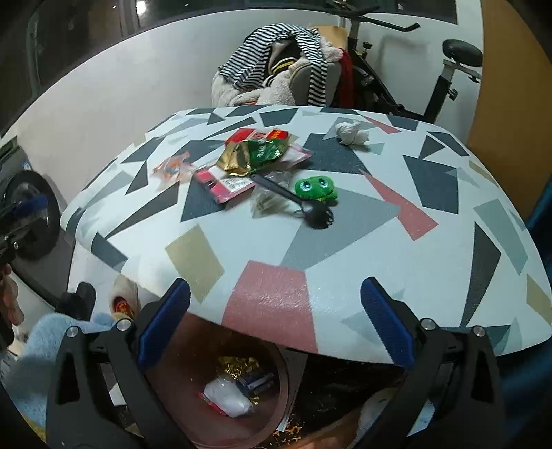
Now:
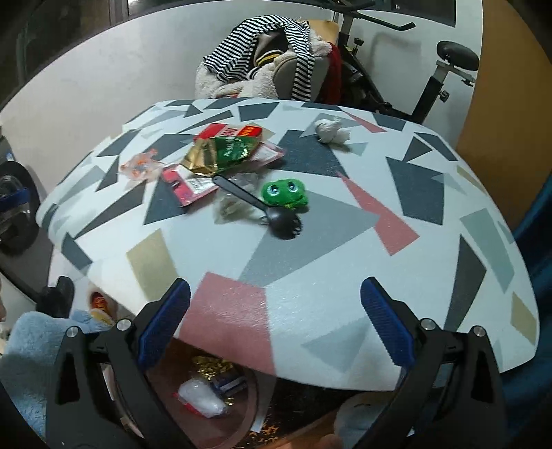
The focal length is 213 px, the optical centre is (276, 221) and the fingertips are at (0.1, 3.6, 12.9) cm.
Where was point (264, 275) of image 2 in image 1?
[303, 261]
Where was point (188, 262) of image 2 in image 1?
[229, 254]
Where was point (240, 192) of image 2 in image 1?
[277, 188]
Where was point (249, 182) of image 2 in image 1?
[283, 180]
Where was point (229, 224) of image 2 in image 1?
[266, 218]
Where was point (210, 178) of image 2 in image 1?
[246, 177]
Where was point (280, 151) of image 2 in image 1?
[307, 153]
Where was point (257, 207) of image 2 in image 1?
[293, 201]
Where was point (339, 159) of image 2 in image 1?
[360, 158]
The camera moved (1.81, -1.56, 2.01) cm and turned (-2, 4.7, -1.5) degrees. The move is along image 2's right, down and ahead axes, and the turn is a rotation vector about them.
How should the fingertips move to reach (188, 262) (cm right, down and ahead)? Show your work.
Match in image 1: (229, 254)
Lens distortion: too large to triangulate
Depth by eye ≈ 18.8 cm
Right of the camera ≈ -8.4 cm
Down from the camera ≈ 3.9 cm
From the fingertips = (right, down, depth) - fingertips = (-8.4, 3.9, 18.8) - (0.1, 3.6, 12.9) = (-8.5, 0.3, 5.9) cm
Between the fingers? no
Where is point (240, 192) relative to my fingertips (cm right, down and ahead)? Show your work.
Match in image 1: (277, 188)
Lens distortion: small
Without the rotation = (277, 188) rotated by (2, -4.7, 1.5) degrees = (260, 180)
Disparity in x = 260 - 240 = 20 px
Pixels from centre = 260 - 276 = -16 px
Depth = (focal length * move right - pixels from centre * move ahead) / disparity = (213 * 1.81 - (-16) * 2.01) / 20 = (385.53 - (-32.16)) / 20 = 417.69 / 20 = 20.9 cm
Right of the camera = (x - centre x) * depth / focal length = (240 - 276) * 20.9 / 213 = -3.5 cm
Down from the camera = (y - centre y) * depth / focal length = (192 - 221) * 20.9 / 213 = -2.8 cm
From the fingertips = (right, down, depth) - fingertips = (-3.5, -2.8, 20.9) - (0.1, 3.6, 12.9) = (-3.6, -6.4, 8.0) cm
Between the fingers? no
